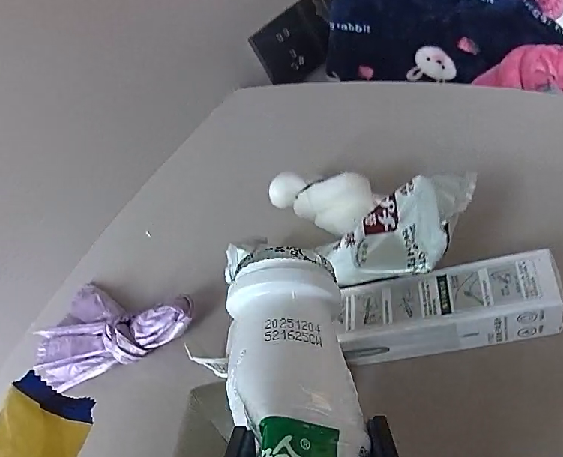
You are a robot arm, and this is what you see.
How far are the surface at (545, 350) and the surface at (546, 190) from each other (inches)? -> 3.7 in.
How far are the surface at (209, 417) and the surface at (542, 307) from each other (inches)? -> 5.4 in.
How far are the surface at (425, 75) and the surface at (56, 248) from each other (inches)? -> 15.1 in.
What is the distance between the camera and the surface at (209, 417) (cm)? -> 17.3 cm.
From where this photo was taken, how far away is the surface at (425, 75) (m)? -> 0.434 m.
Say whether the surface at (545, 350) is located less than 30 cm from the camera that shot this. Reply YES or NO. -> YES.
